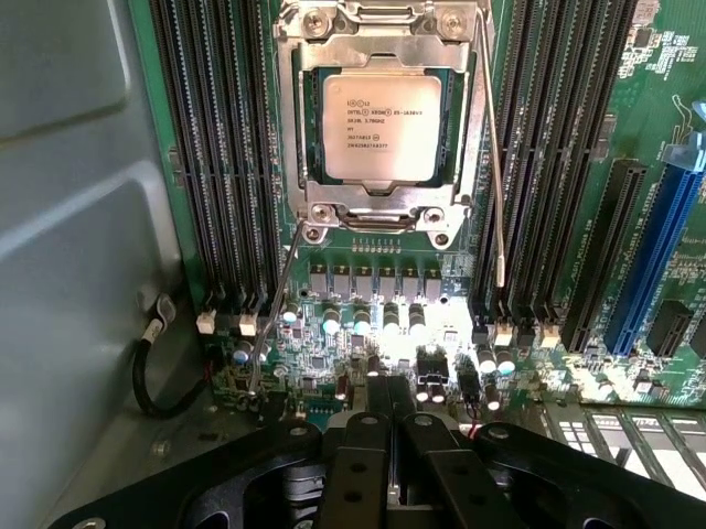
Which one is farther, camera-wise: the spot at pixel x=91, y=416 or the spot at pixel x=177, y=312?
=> The spot at pixel x=177, y=312.
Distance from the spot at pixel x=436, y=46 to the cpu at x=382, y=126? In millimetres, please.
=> About 32 mm.
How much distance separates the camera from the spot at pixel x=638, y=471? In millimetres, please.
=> About 202 mm.
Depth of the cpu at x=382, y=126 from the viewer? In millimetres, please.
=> About 160 mm.
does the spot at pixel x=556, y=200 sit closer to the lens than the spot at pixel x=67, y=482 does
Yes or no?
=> No.
